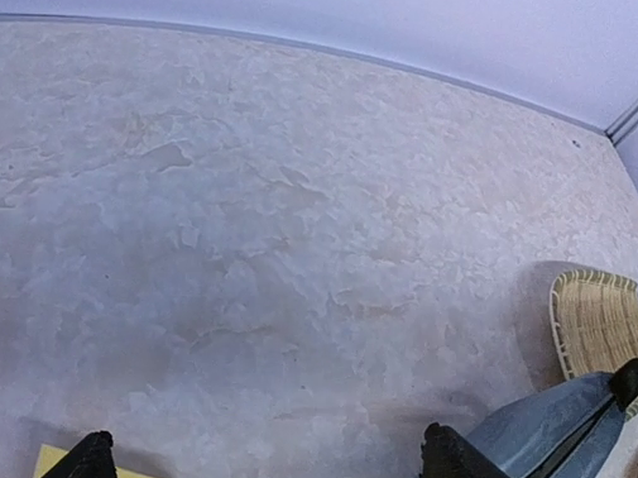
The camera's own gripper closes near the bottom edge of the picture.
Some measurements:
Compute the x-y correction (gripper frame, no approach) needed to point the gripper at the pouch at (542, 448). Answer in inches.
6.8 inches right, 5.1 inches down.
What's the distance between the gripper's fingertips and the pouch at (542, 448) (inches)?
9.0 inches.
